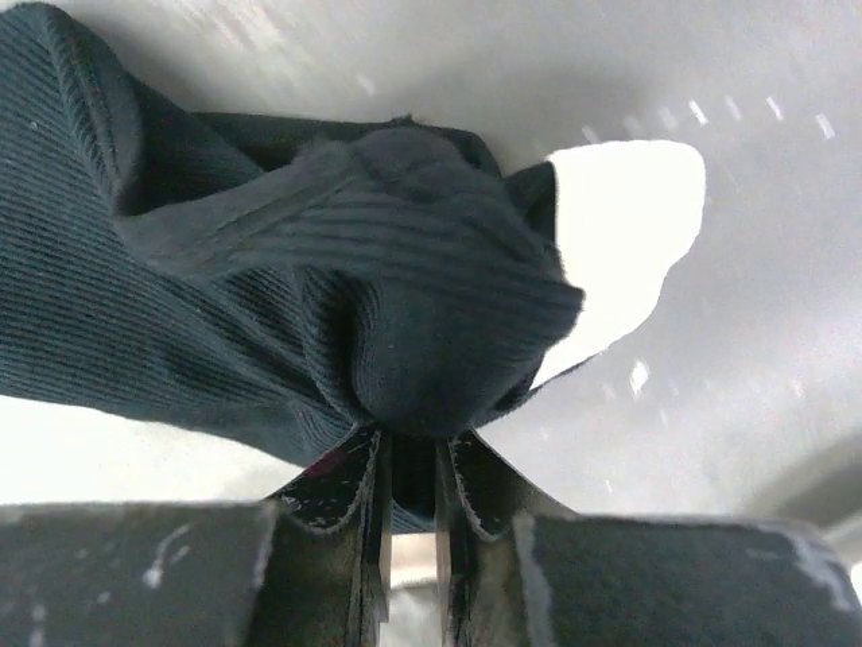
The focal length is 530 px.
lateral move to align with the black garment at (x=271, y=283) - 1.4 in left
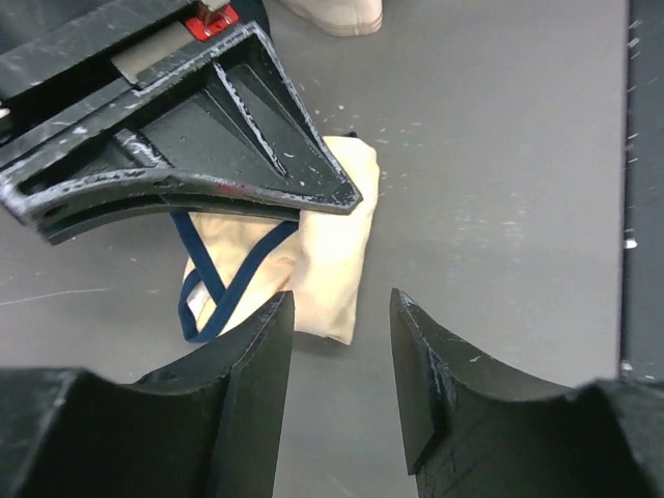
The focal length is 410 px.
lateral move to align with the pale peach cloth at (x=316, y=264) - 0.4 in left
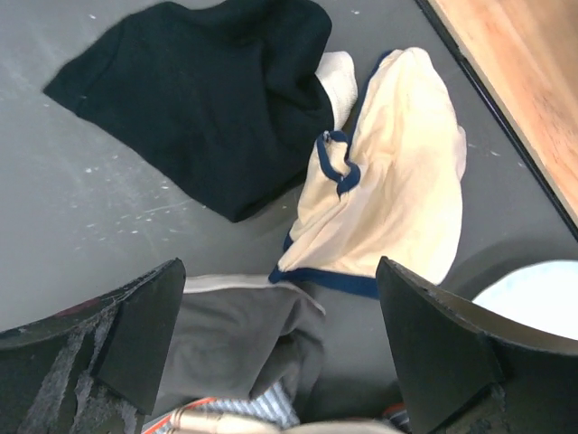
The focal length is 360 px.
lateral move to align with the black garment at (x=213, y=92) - 1.8 in left
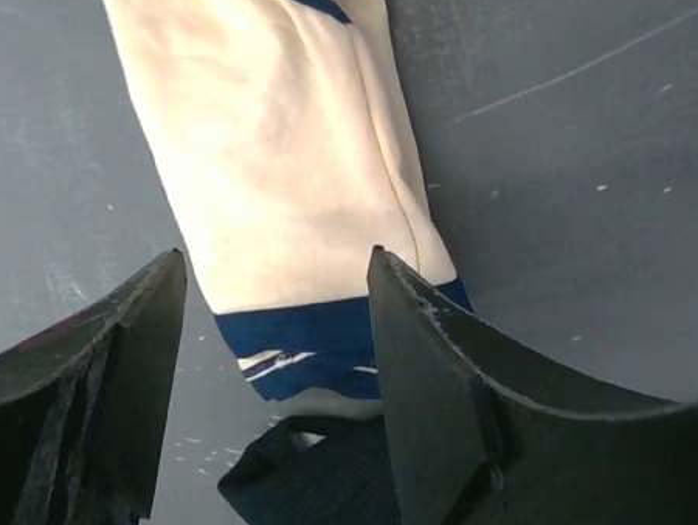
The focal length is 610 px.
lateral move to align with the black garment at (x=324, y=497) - 0.6 in right
